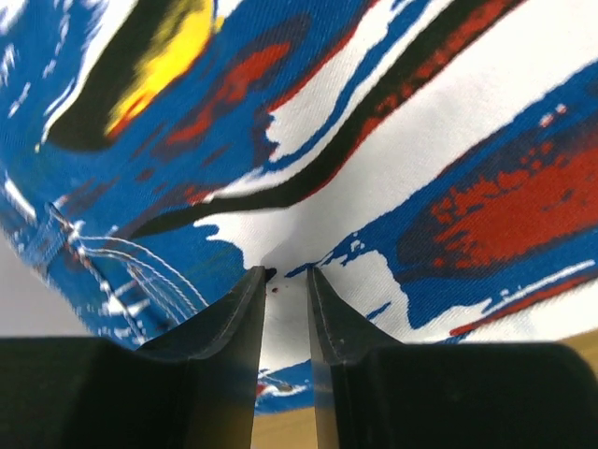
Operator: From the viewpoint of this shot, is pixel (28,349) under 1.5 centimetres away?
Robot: no
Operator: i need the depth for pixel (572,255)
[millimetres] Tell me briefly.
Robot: The estimated depth of pixel (572,255) from the camera is 112 millimetres.
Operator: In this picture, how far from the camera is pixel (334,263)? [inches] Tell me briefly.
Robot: Along the camera's viewing axis, pixel (334,263) is 5 inches out.
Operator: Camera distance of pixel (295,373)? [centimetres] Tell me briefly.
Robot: Pixel (295,373) appears at a camera distance of 18 centimetres.
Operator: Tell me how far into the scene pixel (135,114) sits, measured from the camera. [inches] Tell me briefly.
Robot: From where the picture was taken, pixel (135,114) is about 5 inches away.
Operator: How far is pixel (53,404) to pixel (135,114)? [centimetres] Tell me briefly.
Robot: A straight line from pixel (53,404) to pixel (135,114) would be 13 centimetres long.
